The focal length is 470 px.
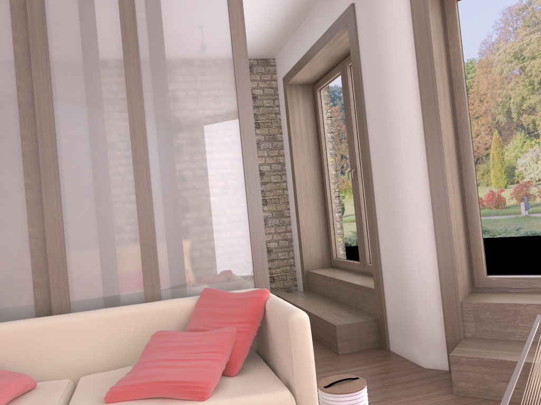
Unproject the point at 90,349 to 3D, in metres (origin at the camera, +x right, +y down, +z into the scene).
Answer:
(-0.98, 0.80, 2.56)

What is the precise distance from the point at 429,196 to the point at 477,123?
0.69 metres

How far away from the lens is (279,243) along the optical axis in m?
6.07

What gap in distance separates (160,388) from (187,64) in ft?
6.52

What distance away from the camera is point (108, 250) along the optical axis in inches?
114

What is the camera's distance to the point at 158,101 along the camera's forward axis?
2.98 m

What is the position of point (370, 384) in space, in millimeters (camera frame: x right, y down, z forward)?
(666, 1217, 3133)

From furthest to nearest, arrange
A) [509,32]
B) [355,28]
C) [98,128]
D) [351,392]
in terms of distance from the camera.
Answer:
[355,28] → [509,32] → [98,128] → [351,392]

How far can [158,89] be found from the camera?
117 inches

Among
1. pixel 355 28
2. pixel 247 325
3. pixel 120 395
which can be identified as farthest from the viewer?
pixel 355 28

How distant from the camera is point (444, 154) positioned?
3.18m

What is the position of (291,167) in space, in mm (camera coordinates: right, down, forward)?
(259, -429, 5810)

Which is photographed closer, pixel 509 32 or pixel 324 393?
pixel 324 393

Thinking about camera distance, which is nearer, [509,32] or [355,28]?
[509,32]

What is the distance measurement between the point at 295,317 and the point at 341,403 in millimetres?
504

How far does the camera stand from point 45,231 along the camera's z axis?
2.80 m

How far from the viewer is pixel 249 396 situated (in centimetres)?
199

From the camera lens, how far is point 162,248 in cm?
294

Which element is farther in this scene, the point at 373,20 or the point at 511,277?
the point at 373,20

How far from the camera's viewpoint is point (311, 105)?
580 centimetres

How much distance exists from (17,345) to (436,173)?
276 cm

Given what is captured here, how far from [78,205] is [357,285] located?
256 cm

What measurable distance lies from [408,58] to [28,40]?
8.22ft
